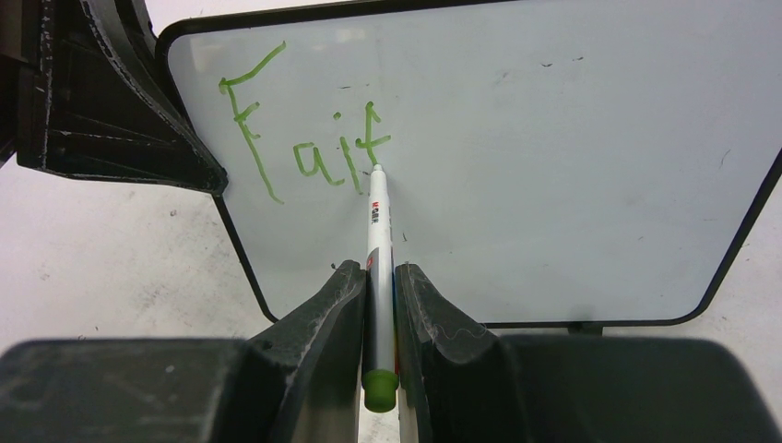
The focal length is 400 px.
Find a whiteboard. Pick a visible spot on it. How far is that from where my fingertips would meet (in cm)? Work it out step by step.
Where the fingertips would meet: pixel (379, 270), depth ≈ 14.9 cm
Whiteboard: pixel (571, 122), depth ≈ 18.4 cm
Ahead = object depth - fingertip depth = 18.4 - 14.9 = 3.5 cm
Right of the fingertips ≈ 8.8 cm
Down from the fingertips ≈ -6.4 cm
Total distance = sqrt(ahead^2 + right^2 + down^2) = sqrt(3.5^2 + 8.8^2 + (-6.4)^2) = 11.4 cm
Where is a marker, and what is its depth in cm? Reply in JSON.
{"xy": [378, 364], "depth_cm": 10.4}
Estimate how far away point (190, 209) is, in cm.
38.7
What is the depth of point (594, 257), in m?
0.232
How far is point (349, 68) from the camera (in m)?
0.177
